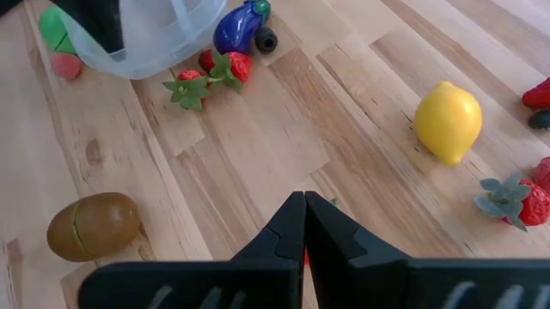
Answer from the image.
- If I poke the right side of the dark berry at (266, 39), as seen in the image, does it move closer to the strawberry at (516, 202)?
- No
- Reading across the image the way English is read, which one comes earlier, the dark berry or the strawberry at (516, 202)?
- The dark berry
- In 'the strawberry at (516, 202) is ___ the camera than the dark berry', which phrase, closer to or farther from, would make the sentence wrong?
- Farther from
- If the dark berry were perfectly sharp in this shot, would any blur on the strawberry at (516, 202) come from it being behind the focus or in front of the focus?
- In front of the focus
- In a smallest-to-largest lineup, would putting the dark berry before the yellow lemon be a mistake?
- No
- If a waterline drawn on the image rose steadily from its bottom edge, which of the dark berry or the strawberry at (516, 202) would it reach last?
- The dark berry
